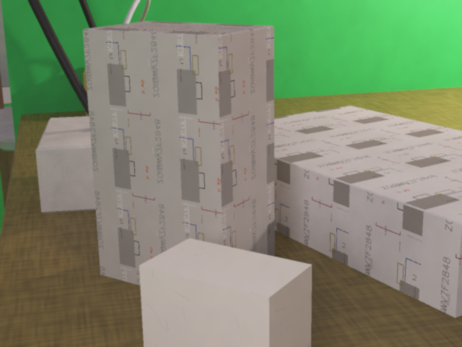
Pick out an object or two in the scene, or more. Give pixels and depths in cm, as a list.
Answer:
- box (180, 138): 43.2 cm

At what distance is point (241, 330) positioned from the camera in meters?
0.341

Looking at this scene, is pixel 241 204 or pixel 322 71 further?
pixel 322 71

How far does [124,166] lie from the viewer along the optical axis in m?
0.461

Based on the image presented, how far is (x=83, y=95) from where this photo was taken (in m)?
0.655

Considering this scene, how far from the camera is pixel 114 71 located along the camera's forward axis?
44.7cm

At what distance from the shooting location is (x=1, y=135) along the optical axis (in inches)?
68.73

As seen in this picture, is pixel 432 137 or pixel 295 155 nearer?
pixel 295 155

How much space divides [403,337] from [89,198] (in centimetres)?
30.5

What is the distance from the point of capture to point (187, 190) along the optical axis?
1.438 ft

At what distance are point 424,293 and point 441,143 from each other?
174 millimetres

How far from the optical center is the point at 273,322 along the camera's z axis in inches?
13.22

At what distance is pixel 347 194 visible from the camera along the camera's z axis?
0.491 m

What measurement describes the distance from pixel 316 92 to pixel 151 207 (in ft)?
2.249

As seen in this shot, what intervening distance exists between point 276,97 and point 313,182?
586 mm

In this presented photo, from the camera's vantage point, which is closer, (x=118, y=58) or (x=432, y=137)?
(x=118, y=58)

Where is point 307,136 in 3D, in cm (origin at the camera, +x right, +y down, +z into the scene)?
(6.2, -3.0, 61.7)

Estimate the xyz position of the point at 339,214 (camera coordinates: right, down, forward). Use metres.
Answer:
(0.072, 0.027, 0.501)
